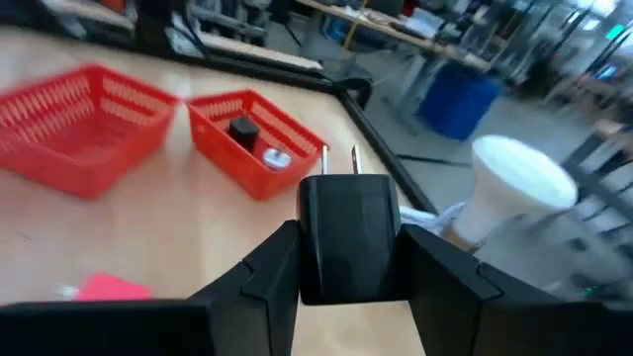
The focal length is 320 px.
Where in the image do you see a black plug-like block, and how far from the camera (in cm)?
(348, 235), 9.2 cm

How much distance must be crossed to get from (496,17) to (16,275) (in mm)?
5581

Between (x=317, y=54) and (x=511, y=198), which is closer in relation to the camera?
(x=511, y=198)

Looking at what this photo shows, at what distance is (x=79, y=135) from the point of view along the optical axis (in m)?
0.35

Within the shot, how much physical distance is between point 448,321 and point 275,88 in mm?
603

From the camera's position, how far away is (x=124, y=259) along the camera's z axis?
0.26 m

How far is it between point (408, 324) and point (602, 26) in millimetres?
5582

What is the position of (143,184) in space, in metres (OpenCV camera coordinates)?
(-0.179, 0.004, 0.329)

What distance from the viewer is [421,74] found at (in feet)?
9.52

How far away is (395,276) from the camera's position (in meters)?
0.09

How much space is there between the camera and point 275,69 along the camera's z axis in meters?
0.66

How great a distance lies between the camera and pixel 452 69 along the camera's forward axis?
294.2cm

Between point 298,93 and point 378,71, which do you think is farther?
point 378,71

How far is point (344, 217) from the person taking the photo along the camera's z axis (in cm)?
9.4

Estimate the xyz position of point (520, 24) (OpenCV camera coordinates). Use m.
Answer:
(2.840, -2.182, 4.453)

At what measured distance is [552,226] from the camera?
2463 millimetres

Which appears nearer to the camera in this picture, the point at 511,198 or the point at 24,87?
the point at 511,198

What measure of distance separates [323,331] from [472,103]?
3136mm
